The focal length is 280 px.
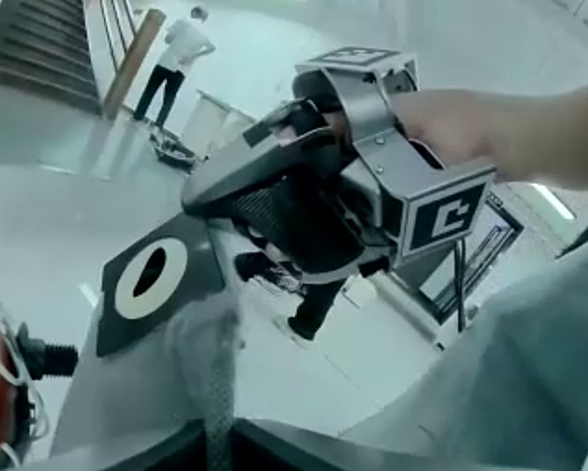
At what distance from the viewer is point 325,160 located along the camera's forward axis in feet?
0.645

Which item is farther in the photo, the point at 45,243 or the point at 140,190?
the point at 140,190

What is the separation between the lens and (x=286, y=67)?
133.22 inches

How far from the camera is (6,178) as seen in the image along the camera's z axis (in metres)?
0.698

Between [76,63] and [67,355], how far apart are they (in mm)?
3612

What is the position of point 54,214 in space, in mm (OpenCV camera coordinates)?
(-1032, -141, 960)

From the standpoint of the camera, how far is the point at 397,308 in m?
5.200

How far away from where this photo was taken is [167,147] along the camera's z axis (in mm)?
2306

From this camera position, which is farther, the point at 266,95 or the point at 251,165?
the point at 266,95

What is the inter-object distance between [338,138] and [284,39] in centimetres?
402.1

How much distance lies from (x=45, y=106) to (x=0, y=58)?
0.763 m

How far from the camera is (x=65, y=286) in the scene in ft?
2.584

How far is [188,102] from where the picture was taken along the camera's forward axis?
147.16 inches

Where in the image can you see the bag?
(212,375)

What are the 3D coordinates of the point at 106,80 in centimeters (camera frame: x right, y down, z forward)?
(-199.7, -191.2, 264.6)

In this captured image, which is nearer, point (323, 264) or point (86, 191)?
point (323, 264)

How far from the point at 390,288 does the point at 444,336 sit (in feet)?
4.430

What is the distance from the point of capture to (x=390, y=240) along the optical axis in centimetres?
18.5
